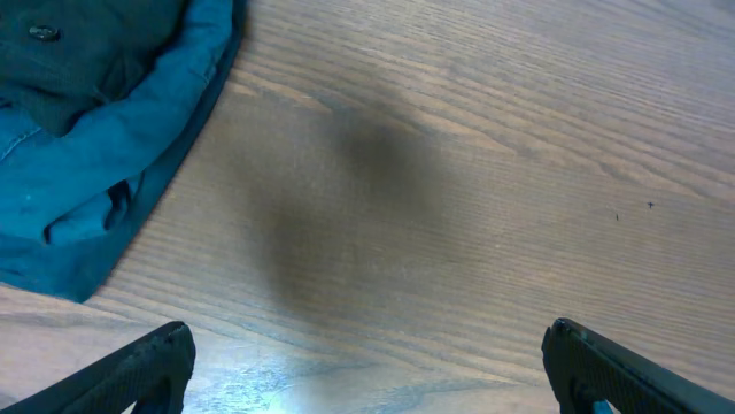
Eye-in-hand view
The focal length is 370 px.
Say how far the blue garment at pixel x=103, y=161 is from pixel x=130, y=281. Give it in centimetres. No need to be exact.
9 centimetres
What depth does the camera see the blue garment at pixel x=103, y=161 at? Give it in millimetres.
208 millimetres
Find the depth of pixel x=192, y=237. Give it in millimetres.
261 millimetres
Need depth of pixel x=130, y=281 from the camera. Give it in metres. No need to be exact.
0.25 metres
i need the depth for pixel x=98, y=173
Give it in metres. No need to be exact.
0.21 metres
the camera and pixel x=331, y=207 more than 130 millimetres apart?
Yes
